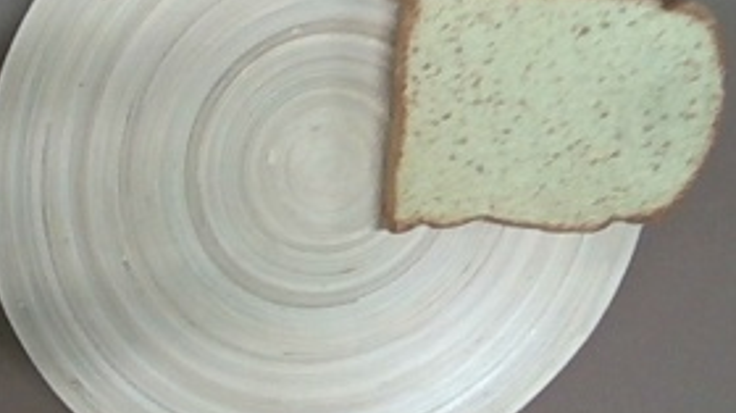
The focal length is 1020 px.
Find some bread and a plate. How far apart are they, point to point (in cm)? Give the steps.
Bread: pixel (558, 106), depth ≈ 43.4 cm
Plate: pixel (206, 285), depth ≈ 44.9 cm
Difference across the image ≈ 17.0 cm
Depth difference = 44.9 - 43.4 = 1.5 cm
Straight-line distance = √(difference across the image² + depth difference²) = √(17.0² + 1.5²) = 17.1 cm
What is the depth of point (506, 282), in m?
0.485
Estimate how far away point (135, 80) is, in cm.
40.7
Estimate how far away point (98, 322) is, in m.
0.426
